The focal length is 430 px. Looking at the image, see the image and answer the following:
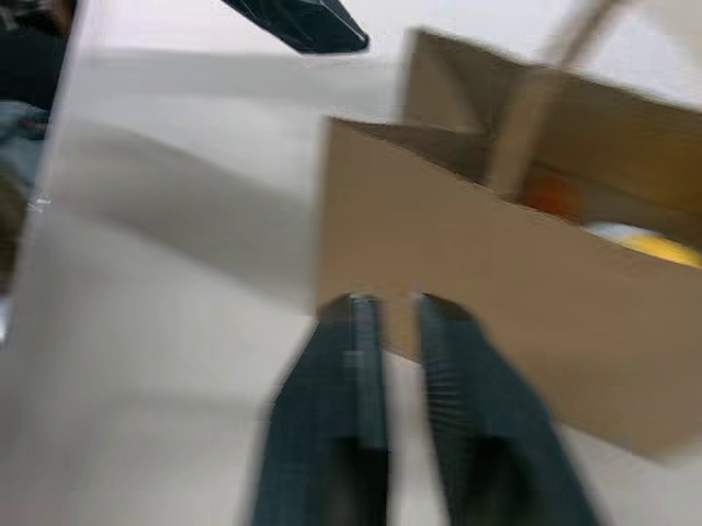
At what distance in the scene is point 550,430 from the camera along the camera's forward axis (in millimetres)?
62

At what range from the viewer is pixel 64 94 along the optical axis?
0.313 metres

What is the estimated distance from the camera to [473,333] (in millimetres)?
76

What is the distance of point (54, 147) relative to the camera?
0.283m

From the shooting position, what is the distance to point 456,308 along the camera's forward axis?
0.280 feet
